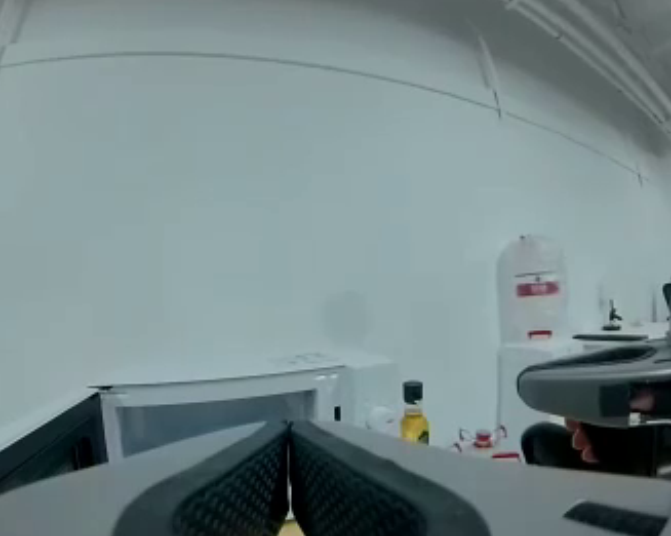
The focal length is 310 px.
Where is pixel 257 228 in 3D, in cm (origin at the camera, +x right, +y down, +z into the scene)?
(-27.1, -13.8, 105.4)

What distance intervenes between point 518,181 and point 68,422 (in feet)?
6.737

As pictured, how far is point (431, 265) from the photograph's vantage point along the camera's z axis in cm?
132.8

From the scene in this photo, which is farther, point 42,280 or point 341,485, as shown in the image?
point 42,280

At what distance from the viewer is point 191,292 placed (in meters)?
0.938

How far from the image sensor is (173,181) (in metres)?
0.955

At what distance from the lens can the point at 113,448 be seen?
0.950 feet

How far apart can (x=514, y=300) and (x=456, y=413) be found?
579mm

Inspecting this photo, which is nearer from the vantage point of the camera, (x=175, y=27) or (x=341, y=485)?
(x=341, y=485)

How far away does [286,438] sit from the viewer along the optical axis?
0.098 m

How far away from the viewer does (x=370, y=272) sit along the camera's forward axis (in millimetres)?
1206

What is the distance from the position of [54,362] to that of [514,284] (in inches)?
73.73

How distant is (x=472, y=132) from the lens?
1573 mm

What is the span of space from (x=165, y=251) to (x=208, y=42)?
0.928m

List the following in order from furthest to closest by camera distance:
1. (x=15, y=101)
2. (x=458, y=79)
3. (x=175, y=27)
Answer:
(x=458, y=79)
(x=175, y=27)
(x=15, y=101)

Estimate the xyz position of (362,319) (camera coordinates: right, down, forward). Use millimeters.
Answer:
(103, 193, 1169)

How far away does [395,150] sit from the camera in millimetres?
1336

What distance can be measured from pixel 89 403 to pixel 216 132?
103.9 cm

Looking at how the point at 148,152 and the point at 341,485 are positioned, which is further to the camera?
the point at 148,152

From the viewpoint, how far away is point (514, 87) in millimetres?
1837

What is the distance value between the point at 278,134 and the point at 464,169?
0.938 meters

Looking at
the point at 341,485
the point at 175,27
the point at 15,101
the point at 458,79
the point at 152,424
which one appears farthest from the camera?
the point at 458,79

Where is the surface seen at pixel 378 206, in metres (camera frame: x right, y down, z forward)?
(0.178, -0.250, 1.260)
